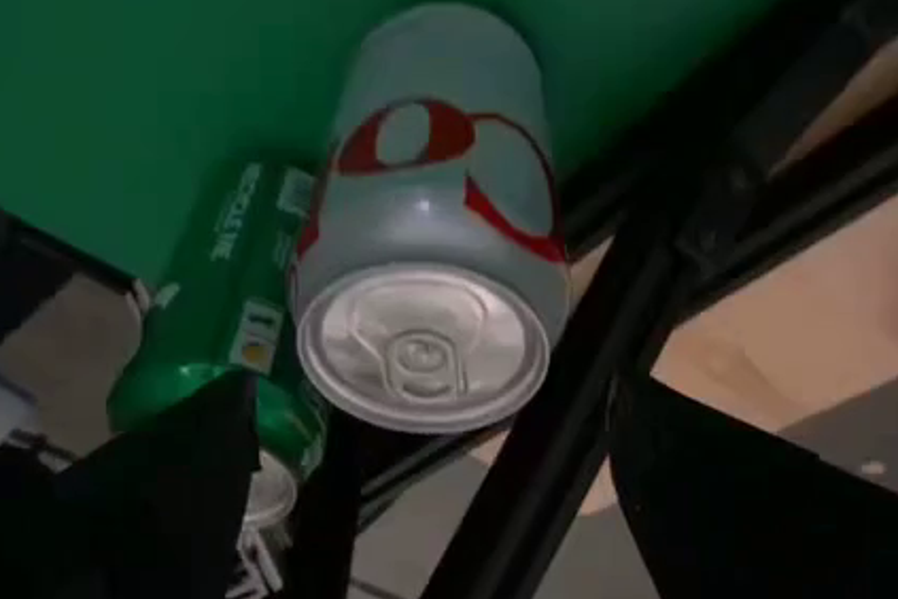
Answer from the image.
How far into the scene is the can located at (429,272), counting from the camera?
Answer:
14.3 cm.
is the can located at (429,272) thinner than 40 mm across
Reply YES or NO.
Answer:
NO.
